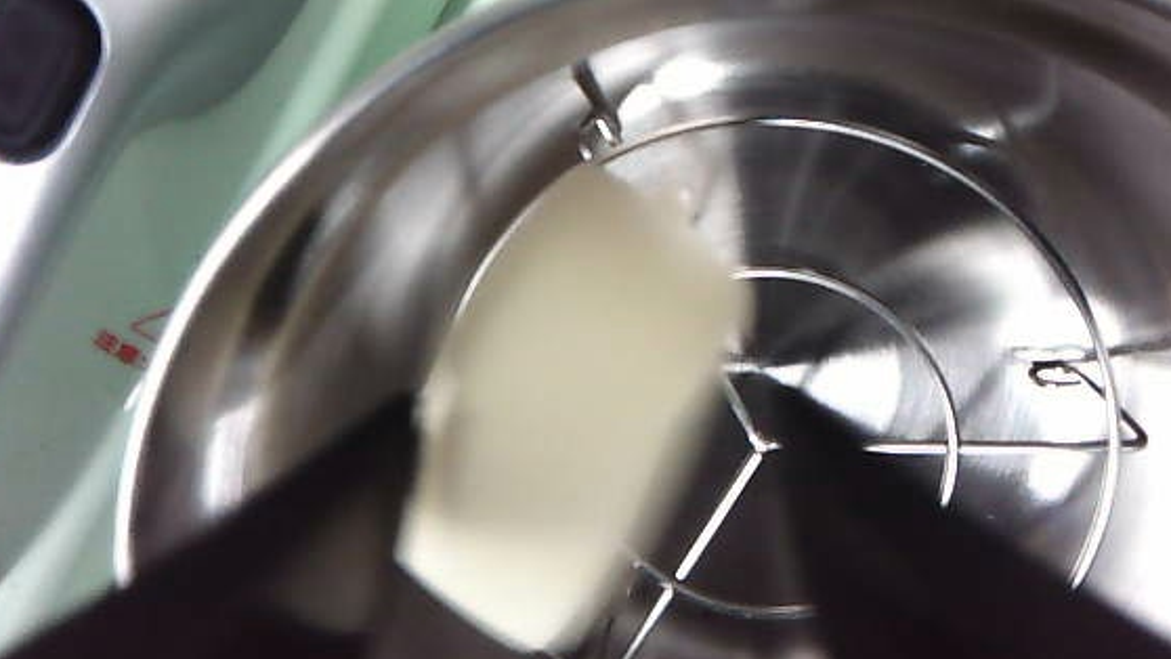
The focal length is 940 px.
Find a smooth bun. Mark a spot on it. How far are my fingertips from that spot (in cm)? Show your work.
Where the fingertips would meet: pixel (601, 423), depth: about 12.3 cm
Smooth bun: pixel (567, 412), depth: about 11.3 cm
Forward = object depth - fingertip depth = 11.3 - 12.3 = -1.0 cm
Right of the fingertips: about -0.4 cm
Down from the fingertips: about -0.4 cm
Straight-line distance = sqrt(forward^2 + right^2 + down^2) = sqrt((-1.0)^2 + (-0.4)^2 + (-0.4)^2) = 1.1 cm
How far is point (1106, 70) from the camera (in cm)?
10.3
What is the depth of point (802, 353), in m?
0.150
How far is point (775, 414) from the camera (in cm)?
15.3
